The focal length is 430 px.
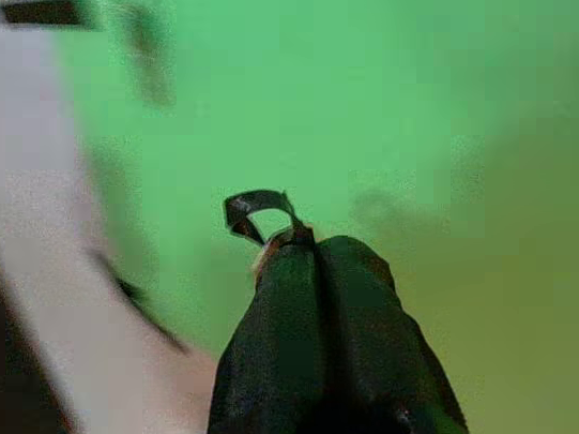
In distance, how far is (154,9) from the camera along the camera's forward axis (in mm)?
202

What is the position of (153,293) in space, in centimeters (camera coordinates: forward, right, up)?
(34.0, -10.8, -6.0)

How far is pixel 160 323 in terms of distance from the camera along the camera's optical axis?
35.9cm

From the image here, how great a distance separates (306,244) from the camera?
0.10 metres

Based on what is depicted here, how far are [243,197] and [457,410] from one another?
0.217ft

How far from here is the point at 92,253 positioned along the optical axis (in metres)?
0.38

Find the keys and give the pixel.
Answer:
(260, 211)

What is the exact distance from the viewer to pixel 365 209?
0.18 metres

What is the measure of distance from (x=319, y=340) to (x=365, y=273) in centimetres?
1.9

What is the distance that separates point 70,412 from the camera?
2.794 ft

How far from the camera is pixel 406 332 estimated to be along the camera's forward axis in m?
0.07

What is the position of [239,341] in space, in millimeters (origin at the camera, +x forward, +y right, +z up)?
(68, -8, -19)

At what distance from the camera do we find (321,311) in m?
0.07
